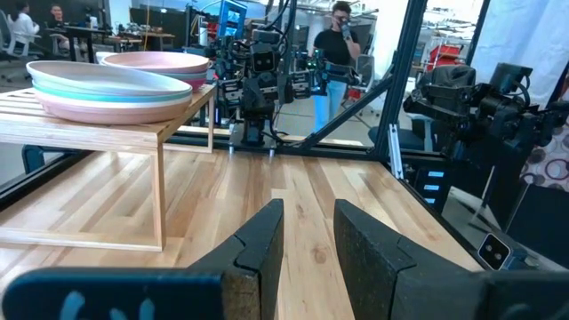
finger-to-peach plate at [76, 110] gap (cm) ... 32.3
